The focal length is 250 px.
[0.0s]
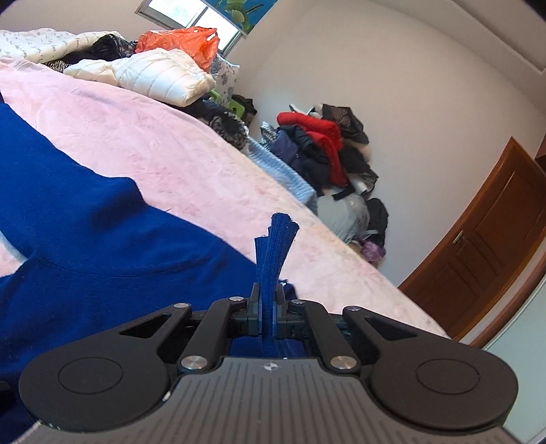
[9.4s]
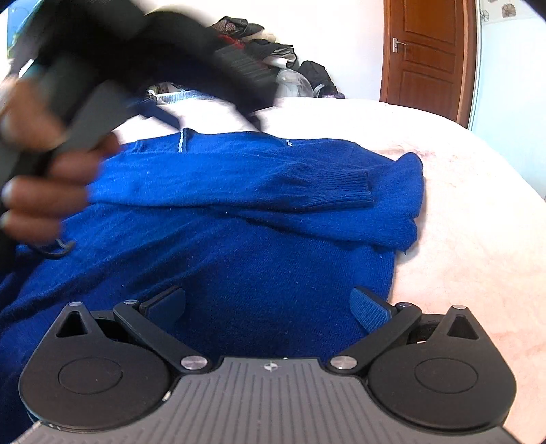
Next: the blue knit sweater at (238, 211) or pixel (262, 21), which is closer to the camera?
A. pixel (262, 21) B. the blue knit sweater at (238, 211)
B.
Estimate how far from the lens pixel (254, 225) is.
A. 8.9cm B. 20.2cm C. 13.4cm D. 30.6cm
B.
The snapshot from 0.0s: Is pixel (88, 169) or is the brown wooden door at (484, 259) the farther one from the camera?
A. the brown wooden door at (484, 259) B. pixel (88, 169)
A.
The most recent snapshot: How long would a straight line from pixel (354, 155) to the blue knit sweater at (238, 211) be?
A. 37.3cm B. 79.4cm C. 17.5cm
C.
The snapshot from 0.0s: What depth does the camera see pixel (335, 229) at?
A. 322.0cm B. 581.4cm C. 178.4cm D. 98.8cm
C.
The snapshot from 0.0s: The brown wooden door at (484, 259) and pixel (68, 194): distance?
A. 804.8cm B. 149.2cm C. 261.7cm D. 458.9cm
C.
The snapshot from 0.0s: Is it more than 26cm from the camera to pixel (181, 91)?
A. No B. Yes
B.
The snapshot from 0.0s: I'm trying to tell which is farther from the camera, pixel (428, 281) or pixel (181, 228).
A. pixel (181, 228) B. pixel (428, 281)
B.
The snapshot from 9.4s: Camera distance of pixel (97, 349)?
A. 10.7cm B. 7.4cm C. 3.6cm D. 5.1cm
D.
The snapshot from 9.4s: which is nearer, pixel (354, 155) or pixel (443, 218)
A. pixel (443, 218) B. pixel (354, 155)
A.
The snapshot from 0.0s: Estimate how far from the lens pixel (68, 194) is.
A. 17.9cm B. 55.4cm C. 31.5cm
A.
